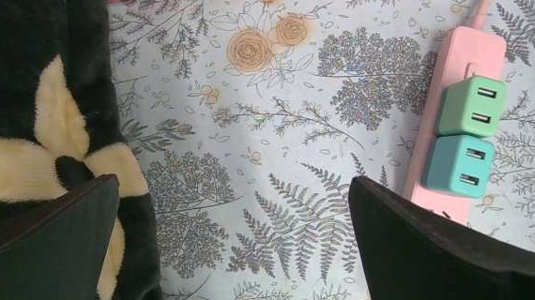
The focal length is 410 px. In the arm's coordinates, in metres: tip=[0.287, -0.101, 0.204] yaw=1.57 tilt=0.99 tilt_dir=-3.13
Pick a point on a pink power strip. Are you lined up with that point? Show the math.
Pink power strip: pixel (471, 52)
Spot straight below the gripper: (243, 180)
Gap right in the picture: about 0.183 m
Gap up in the picture: about 0.101 m
Picture right, in the arm's axes = (cos(yaw), sin(yaw)) = (cos(1.57), sin(1.57)) = (0.001, 1.000)
Picture up, in the arm's axes = (-sin(yaw), cos(yaw)) = (-1.000, 0.001)
Move = gap right * picture right + gap up * picture up = 0.183 * (0.001, 1.000) + 0.101 * (-1.000, 0.001) = (-0.101, 0.183) m
New position = tip + move = (0.287, -0.101) + (-0.101, 0.183) = (0.186, 0.082) m
Distance to move = sqrt((-0.101)^2 + 0.183^2) = 0.209 m
Lined up (within 0.02 m)? 0.209 >= 0.02, so no
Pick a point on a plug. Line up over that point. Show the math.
Plug: pixel (463, 153)
Spot straight below the gripper: (243, 180)
Gap right in the picture: about 0.148 m
Gap up in the picture: about 0.018 m
Picture right, in the arm's axes = (cos(yaw), sin(yaw)) = (cos(1.57), sin(1.57)) = (0.001, 1.000)
Picture up, in the arm's axes = (-sin(yaw), cos(yaw)) = (-1.000, 0.001)
Move = gap right * picture right + gap up * picture up = 0.148 * (0.001, 1.000) + 0.018 * (-1.000, 0.001) = (-0.018, 0.148) m
New position = tip + move = (0.287, -0.101) + (-0.018, 0.148) = (0.269, 0.047) m
Distance to move = sqrt((-0.018)^2 + 0.148^2) = 0.149 m
Lined up before the move (within 0.02 m)? 0.149 >= 0.02, so no
